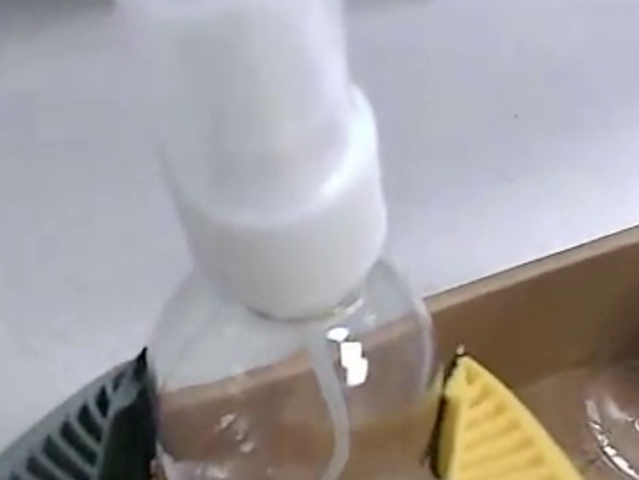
(1) Straight-line distance, pixel (119, 470) to pixel (36, 239)?
a) 288 millimetres
b) 157 millimetres
Solution: b) 157 millimetres
(2) At what distance from the camera does pixel (440, 73) appear?
a) 748 millimetres
b) 350 millimetres
c) 163 millimetres
Solution: b) 350 millimetres
(3) Q: distance between pixel (578, 97) and pixel (110, 69)?
a) 193 millimetres
b) 401 millimetres
Solution: a) 193 millimetres
(4) Is pixel (119, 470) farther from the camera than pixel (578, 97), or is it the other way around?
a) pixel (578, 97)
b) pixel (119, 470)
Solution: a) pixel (578, 97)
(5) What depth does the camera see pixel (110, 69) at?
a) 563 millimetres
b) 169 millimetres
c) 308 millimetres
d) 92 millimetres
Solution: c) 308 millimetres
(6) pixel (481, 2) or pixel (36, 239) nearer to camera
a) pixel (481, 2)
b) pixel (36, 239)
Solution: b) pixel (36, 239)
(7) what depth is pixel (36, 375) at
a) 209 millimetres
b) 375 millimetres
Solution: a) 209 millimetres
